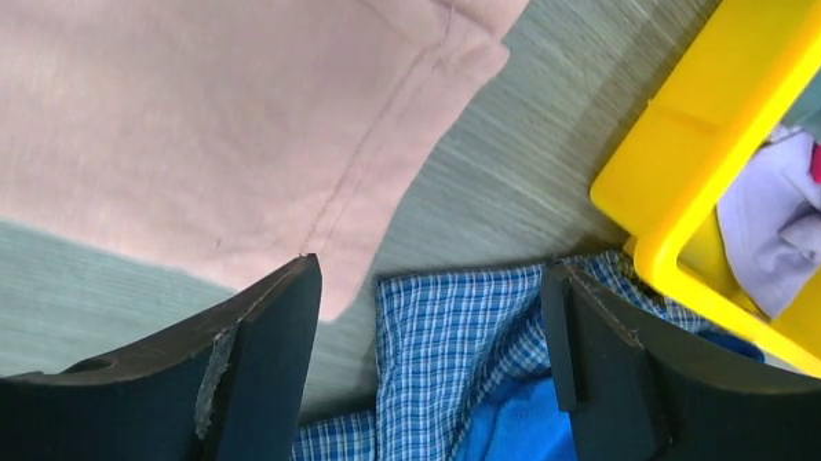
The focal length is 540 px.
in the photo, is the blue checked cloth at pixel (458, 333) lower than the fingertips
Yes.
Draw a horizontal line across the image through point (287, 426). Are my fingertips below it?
No.
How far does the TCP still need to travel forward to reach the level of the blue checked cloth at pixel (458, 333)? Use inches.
Approx. 1.3 in.
